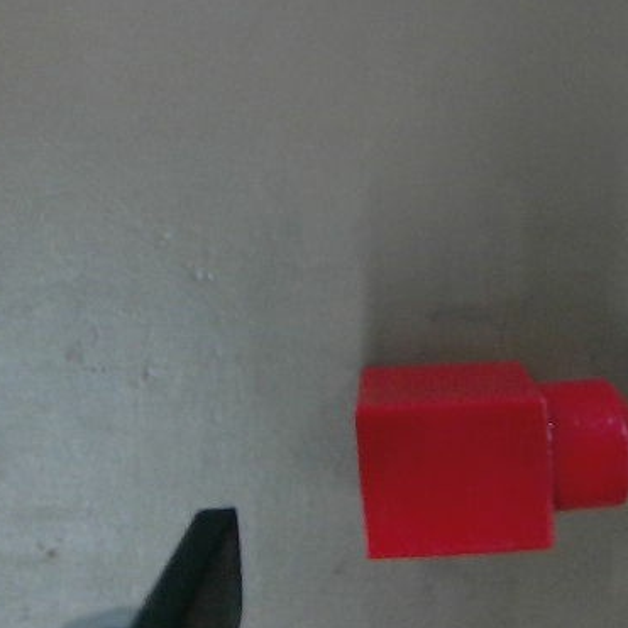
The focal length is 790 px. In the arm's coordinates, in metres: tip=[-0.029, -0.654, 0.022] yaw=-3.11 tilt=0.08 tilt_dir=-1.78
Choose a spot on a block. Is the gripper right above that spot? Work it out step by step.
Block: pixel (466, 462)
Going straight down, the gripper lands at: (473, 526)
Offset right in the image ≈ -0.002 m
Offset up in the image ≈ 0.016 m
Image right, in the arm's axes = (cos(yaw), sin(yaw)) = (cos(-3.11), sin(-3.11)) = (-1.000, -0.032)
Image up, in the arm's axes = (-sin(yaw), cos(yaw)) = (0.032, -1.000)
Move = offset right × image right + offset up × image up = -0.002 × (-1.000, -0.032) + 0.016 × (0.032, -1.000) = (0.003, -0.016) m
Target = tip + move = (-0.029, -0.654) + (0.003, -0.016) = (-0.026, -0.670) m
Distance to move = √(0.003² + (-0.016)²) = 0.016 m
Lined up (within 0.02 m)? 0.016 < 0.02, so yes
